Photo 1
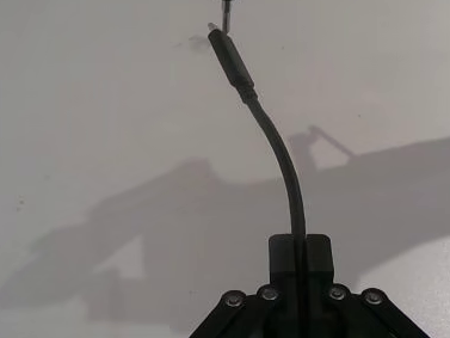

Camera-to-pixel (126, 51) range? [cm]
37.0 centimetres
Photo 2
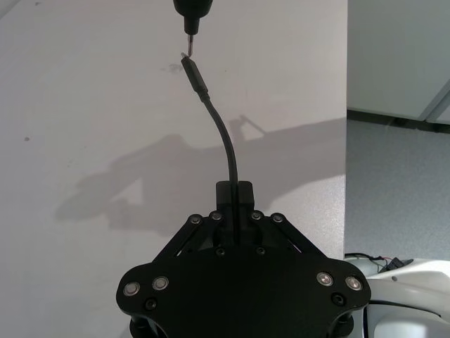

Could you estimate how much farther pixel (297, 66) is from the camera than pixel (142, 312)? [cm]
23.3 centimetres
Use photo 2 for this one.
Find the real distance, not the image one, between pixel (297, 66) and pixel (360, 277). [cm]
27.9 centimetres
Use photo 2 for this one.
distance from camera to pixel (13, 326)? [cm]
21.7 centimetres
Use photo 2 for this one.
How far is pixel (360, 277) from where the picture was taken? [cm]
10.8 centimetres
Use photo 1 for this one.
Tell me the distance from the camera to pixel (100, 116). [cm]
33.6 centimetres
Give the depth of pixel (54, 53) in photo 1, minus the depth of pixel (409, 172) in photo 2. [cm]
-74.3 centimetres
